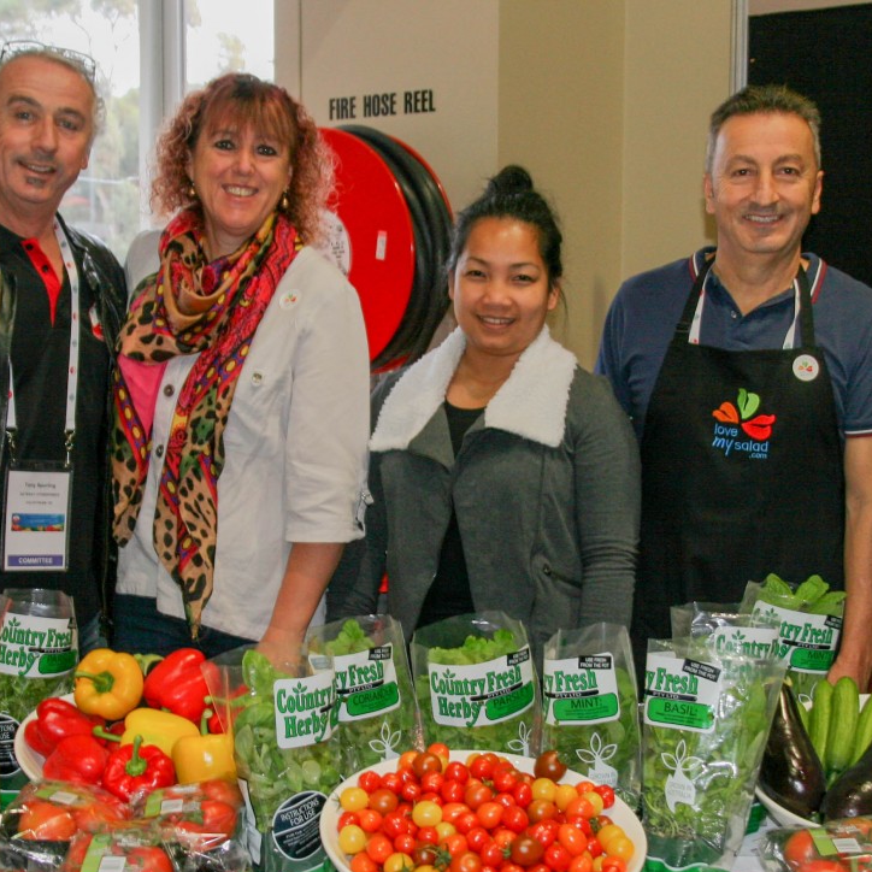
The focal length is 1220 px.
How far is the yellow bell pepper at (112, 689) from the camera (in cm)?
190.8
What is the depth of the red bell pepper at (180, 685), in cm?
192.6
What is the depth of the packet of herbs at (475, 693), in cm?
178.1
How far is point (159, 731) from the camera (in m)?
1.840
